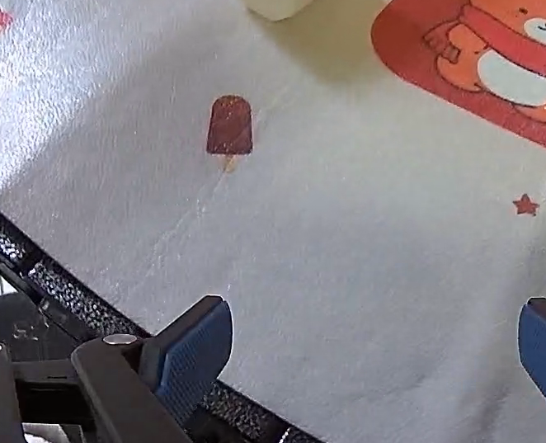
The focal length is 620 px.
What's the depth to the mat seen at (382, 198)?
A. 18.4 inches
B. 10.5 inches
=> B.
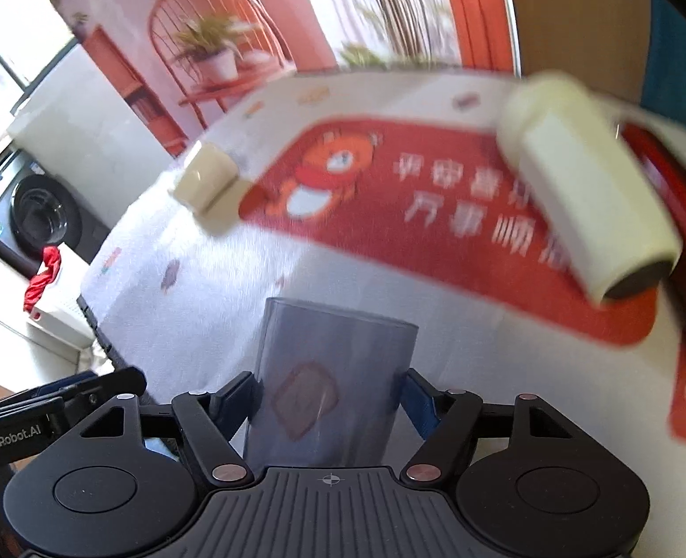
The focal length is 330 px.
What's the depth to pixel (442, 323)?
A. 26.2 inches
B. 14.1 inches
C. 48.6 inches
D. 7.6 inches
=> D.
